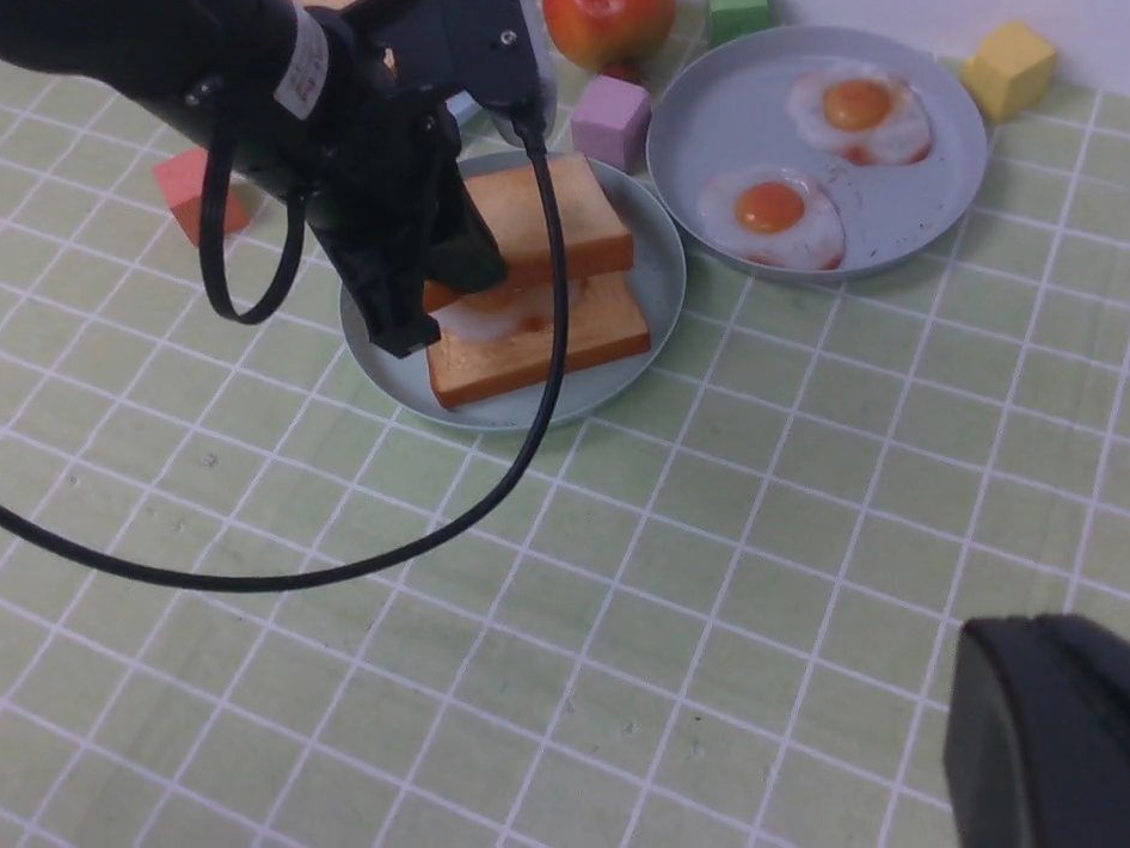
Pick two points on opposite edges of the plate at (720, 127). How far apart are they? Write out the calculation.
Actual span: about 18.4 cm
Opposite edges: (658, 192), (977, 112)
Apparent span = sqrt((977 - 658)^2 + (192 - 112)^2) = 329 px
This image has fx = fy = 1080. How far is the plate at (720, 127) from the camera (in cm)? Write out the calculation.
Distance from the camera = focal length * actual span / apparent span = 1080 * 18.4 / 329 = 60.4 cm
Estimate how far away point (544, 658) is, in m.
0.497
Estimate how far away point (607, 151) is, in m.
0.624
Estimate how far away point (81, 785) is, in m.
0.490
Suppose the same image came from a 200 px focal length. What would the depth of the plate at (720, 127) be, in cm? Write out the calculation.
Distance from the camera = focal length * actual span / apparent span = 200 * 18.4 / 329 = 11.2 cm
